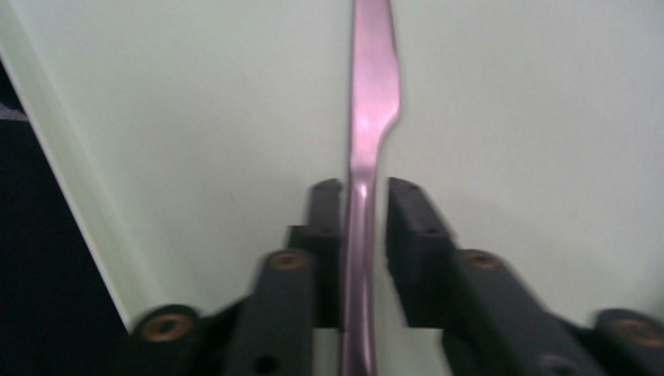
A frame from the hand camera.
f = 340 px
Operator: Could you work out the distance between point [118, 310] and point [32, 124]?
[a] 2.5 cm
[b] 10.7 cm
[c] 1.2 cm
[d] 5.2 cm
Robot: [b] 10.7 cm
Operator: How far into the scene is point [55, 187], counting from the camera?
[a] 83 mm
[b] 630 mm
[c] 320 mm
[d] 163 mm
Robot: [d] 163 mm
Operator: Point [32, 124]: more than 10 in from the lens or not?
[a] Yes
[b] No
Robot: [b] No
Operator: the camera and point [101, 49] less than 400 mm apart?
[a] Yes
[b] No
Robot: [a] Yes
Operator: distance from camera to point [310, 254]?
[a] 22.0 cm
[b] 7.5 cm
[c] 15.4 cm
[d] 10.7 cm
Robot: [b] 7.5 cm
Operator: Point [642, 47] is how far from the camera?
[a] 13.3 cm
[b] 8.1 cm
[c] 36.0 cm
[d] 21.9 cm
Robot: [a] 13.3 cm
